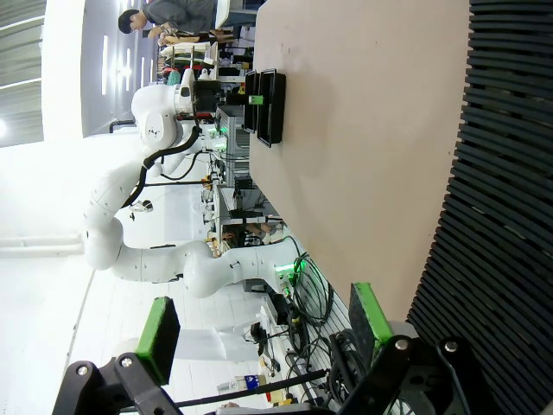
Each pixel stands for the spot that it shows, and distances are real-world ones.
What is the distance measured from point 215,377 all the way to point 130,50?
21.352 feet

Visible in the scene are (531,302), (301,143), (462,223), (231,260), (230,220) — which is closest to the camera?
(531,302)

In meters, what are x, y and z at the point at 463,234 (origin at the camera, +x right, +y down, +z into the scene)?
(0.157, 0.017, 0.232)

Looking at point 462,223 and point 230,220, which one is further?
point 230,220

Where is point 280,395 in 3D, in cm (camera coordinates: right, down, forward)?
(1.0, 73.7, 113.3)

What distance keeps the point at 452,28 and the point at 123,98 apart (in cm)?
659.6

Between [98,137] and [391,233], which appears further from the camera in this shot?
[98,137]

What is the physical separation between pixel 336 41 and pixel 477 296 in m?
0.425

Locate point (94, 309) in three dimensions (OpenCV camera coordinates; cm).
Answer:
(-212.4, 109.7, 307.3)

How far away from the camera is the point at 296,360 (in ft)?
3.496

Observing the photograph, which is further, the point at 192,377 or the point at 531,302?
the point at 192,377

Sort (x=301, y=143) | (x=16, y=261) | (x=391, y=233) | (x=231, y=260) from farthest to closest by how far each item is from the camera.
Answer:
1. (x=16, y=261)
2. (x=231, y=260)
3. (x=301, y=143)
4. (x=391, y=233)

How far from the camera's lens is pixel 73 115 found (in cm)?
339.1

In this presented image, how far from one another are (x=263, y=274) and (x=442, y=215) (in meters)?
0.840

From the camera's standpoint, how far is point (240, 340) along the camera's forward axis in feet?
4.080

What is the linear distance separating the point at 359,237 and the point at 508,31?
0.330 meters

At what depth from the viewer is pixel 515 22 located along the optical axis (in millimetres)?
148

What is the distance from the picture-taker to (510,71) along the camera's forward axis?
0.169 metres

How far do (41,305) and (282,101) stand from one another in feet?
12.836

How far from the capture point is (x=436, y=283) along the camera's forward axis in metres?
0.263

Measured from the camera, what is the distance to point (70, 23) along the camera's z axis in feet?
9.407

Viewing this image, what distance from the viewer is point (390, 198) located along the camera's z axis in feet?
1.187

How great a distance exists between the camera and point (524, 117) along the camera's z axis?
0.168 m
